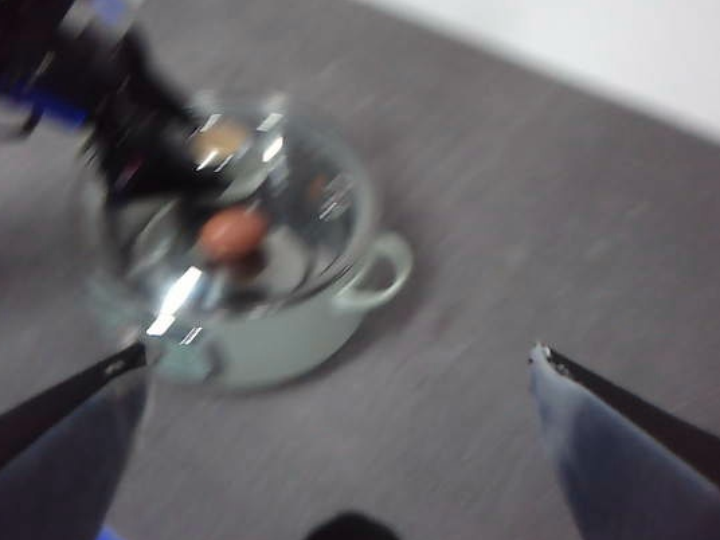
If the robot's leftward approach in the camera view was meant to end in line with the egg at x=231, y=235, which error did it make, stopped short or overshot?
stopped short
To centre the egg at x=231, y=235 by trimming the frame, which side should I trim, right or left?
right
